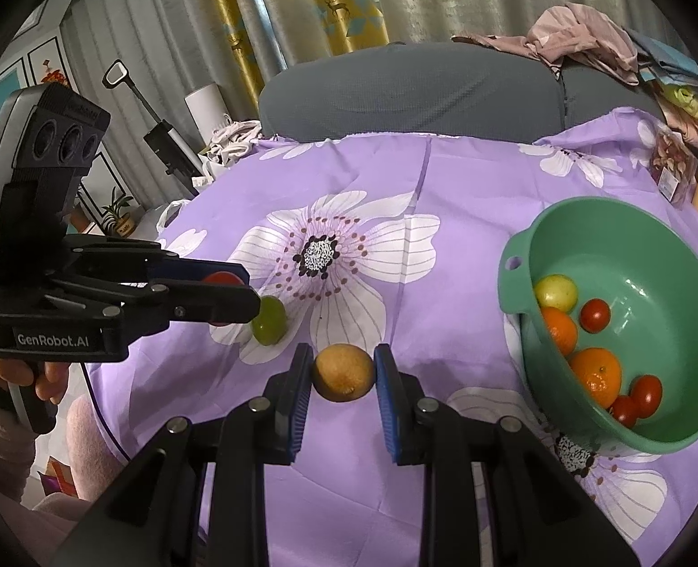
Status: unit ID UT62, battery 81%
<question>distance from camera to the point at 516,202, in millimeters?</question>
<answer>265 millimetres</answer>
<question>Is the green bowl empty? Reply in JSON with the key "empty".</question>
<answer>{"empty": false}</answer>
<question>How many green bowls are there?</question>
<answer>One</answer>
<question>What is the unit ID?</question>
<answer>The unit ID is UT62.</answer>
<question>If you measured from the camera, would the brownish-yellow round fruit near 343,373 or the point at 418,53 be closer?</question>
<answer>The brownish-yellow round fruit near 343,373</answer>
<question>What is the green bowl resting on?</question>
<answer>A purple floral cloth</answer>
